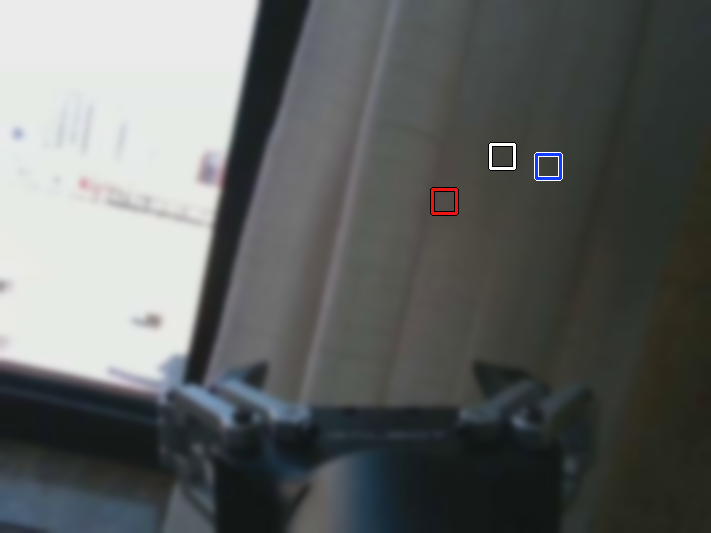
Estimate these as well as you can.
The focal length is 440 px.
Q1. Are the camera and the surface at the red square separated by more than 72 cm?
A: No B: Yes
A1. A: No

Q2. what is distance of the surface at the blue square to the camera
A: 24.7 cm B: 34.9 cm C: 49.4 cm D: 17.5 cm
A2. B: 34.9 cm

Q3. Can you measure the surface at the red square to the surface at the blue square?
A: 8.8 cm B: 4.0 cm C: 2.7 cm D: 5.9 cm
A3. A: 8.8 cm

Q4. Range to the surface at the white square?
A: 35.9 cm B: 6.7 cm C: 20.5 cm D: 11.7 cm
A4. A: 35.9 cm

